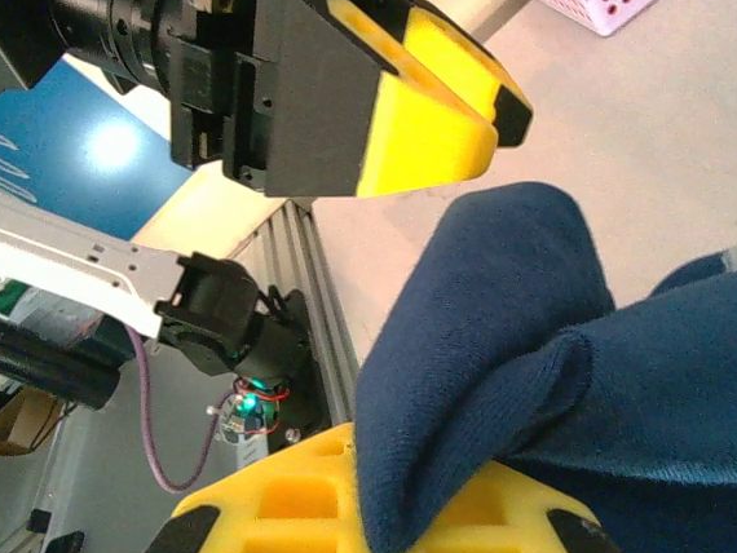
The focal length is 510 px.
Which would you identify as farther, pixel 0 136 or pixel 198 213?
pixel 198 213

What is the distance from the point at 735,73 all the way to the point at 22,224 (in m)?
0.543

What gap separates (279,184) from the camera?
0.158 m

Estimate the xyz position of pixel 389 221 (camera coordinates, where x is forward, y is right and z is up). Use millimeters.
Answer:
(549, 23, 59)

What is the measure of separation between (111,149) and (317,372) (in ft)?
1.313

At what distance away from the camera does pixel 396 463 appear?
0.067 meters

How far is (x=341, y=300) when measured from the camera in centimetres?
52.7

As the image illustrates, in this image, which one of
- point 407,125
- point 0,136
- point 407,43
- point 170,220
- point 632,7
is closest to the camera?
point 407,125

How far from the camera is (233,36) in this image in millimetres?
160

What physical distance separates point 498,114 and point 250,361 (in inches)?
13.59

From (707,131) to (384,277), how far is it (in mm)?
288

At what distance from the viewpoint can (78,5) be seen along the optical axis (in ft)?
0.651

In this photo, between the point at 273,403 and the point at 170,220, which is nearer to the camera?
the point at 273,403

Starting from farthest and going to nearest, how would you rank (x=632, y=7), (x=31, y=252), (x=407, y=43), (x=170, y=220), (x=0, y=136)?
1. (x=170, y=220)
2. (x=0, y=136)
3. (x=632, y=7)
4. (x=31, y=252)
5. (x=407, y=43)

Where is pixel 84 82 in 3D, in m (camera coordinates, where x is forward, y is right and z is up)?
(0.579, -0.326, 0.224)

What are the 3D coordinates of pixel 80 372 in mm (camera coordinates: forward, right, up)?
(758, -428, -143)

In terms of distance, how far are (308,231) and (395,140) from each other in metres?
0.552

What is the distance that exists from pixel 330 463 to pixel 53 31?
235 mm

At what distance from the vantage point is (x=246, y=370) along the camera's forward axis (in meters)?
0.468

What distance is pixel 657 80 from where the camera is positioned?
40.1 cm

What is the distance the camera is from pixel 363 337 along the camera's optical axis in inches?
18.58

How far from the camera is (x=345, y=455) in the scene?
3.13 inches
